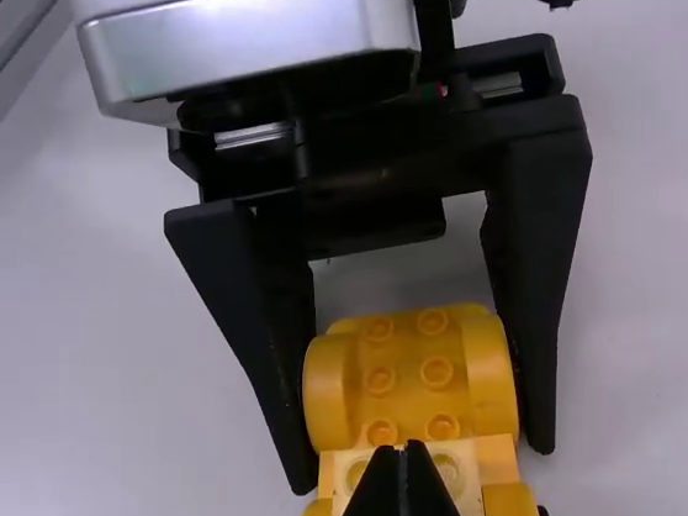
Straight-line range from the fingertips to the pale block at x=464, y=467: 1.6 cm.
